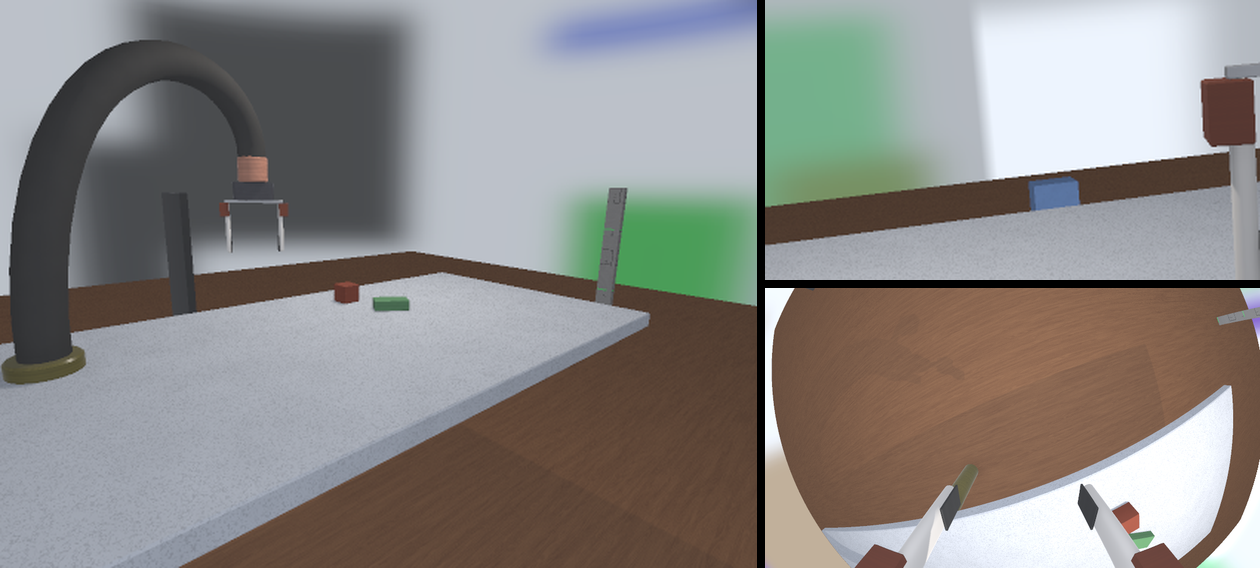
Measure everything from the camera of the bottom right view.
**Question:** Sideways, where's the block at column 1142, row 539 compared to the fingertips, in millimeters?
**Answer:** Close to 262 mm to the right.

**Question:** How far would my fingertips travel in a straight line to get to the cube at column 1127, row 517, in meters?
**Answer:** About 0.219 m.

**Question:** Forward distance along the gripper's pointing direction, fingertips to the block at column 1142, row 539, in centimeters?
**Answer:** 8.0 cm.

